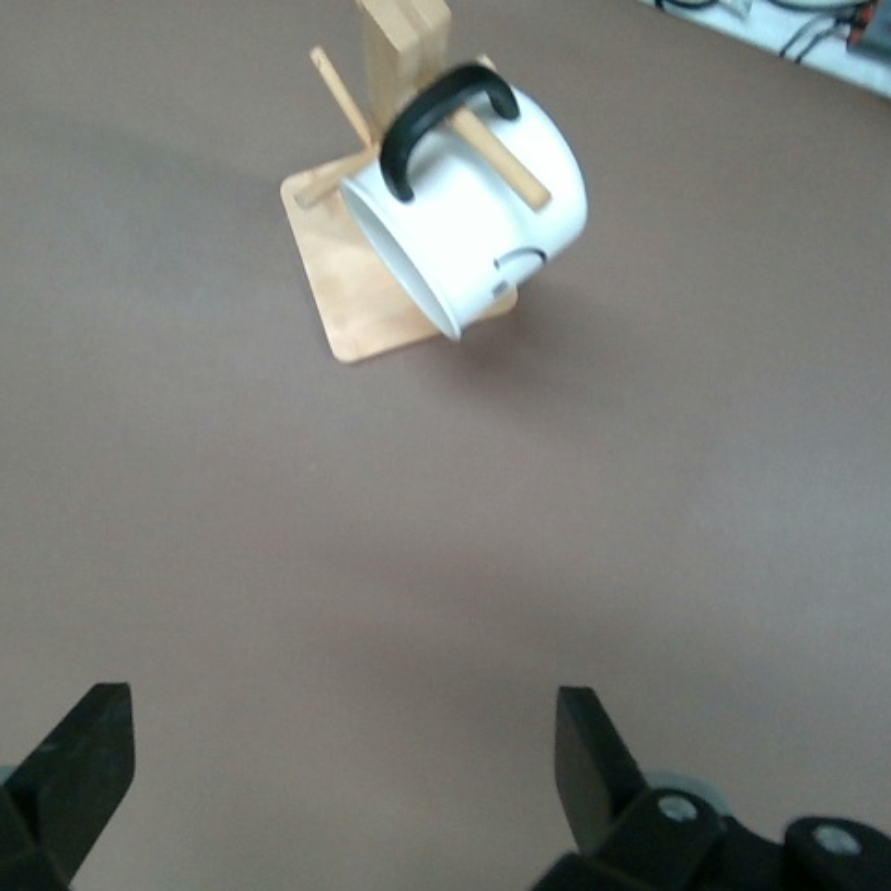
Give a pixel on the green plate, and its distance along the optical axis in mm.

There isn't a green plate in this view.

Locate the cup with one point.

(481,210)

